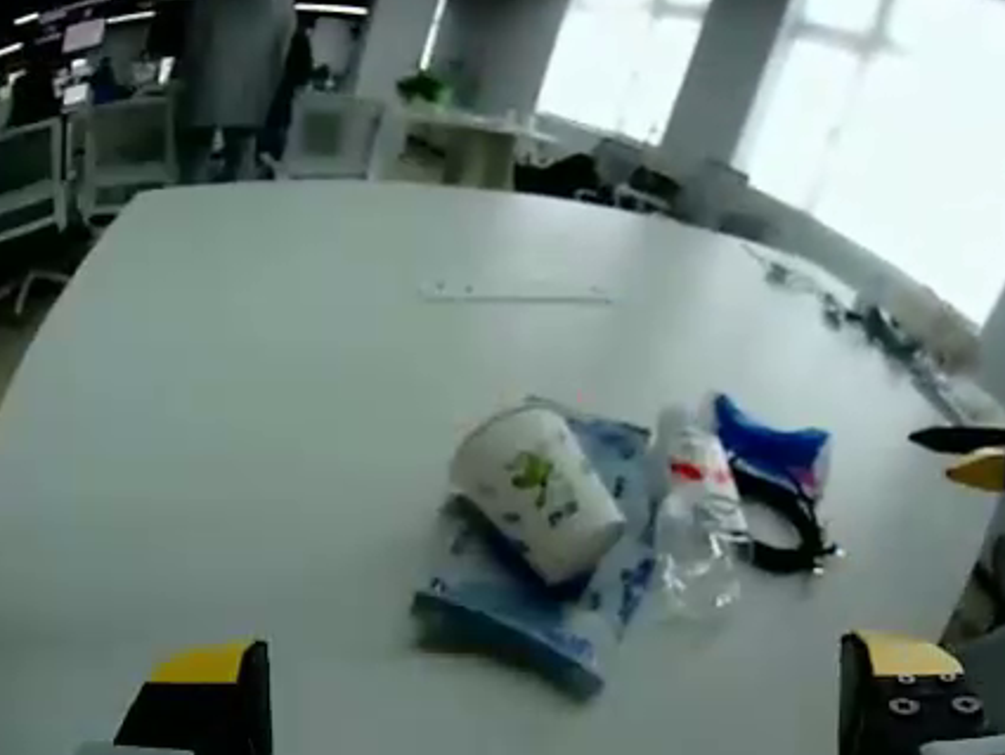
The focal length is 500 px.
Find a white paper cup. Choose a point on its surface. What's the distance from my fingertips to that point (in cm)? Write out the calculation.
Where the fingertips would meet: pixel (530, 625), depth ≈ 12.4 cm
White paper cup: pixel (526, 469), depth ≈ 25.2 cm
Ahead = object depth − fingertip depth = 25.2 − 12.4 = 12.8 cm
Right of the fingertips ≈ -0.5 cm
Down from the fingertips ≈ -3.1 cm
Straight-line distance = √(ahead² + right² + down²) = √(12.8² + (-0.5)² + (-3.1)²) = 13.2 cm
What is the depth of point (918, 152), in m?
1.650
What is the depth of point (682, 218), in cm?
227.8
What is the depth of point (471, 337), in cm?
48.9
